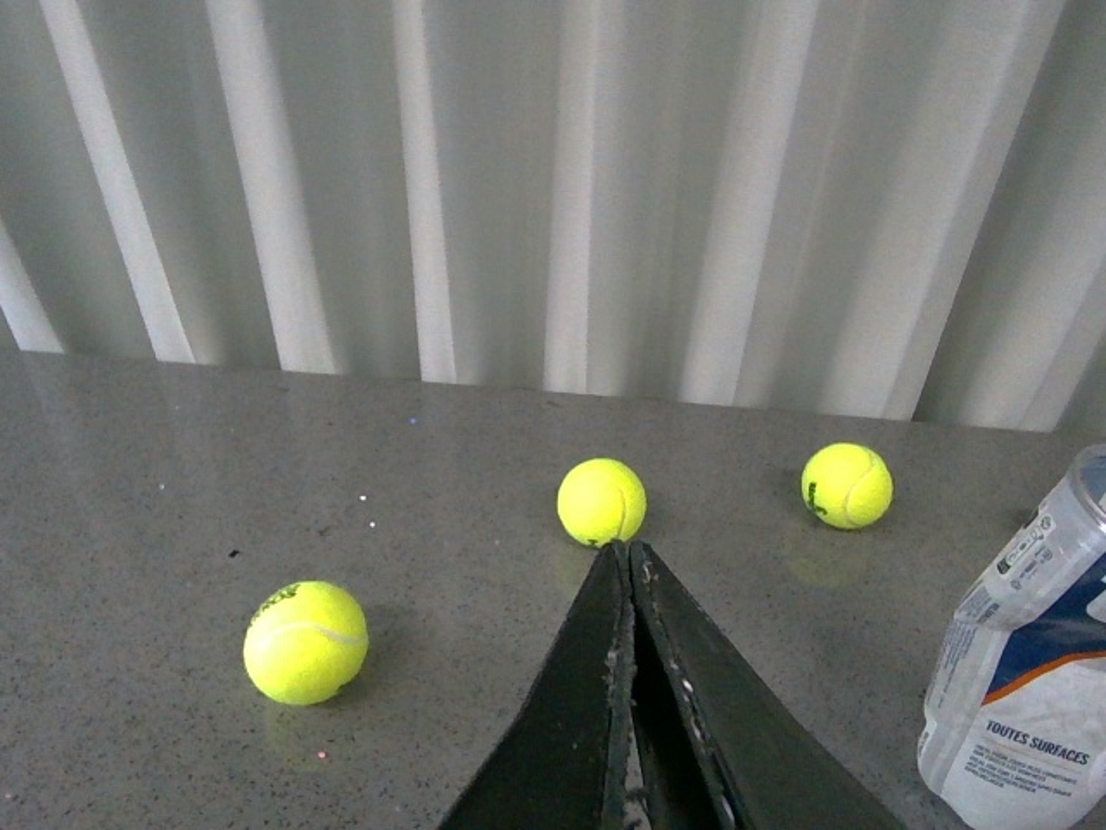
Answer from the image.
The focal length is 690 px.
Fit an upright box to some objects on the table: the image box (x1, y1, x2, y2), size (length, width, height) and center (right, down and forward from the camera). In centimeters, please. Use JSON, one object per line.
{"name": "yellow tennis ball", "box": [244, 581, 370, 706], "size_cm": [6.3, 4.7, 6.2], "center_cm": [-14.1, 14.1, 39.8]}

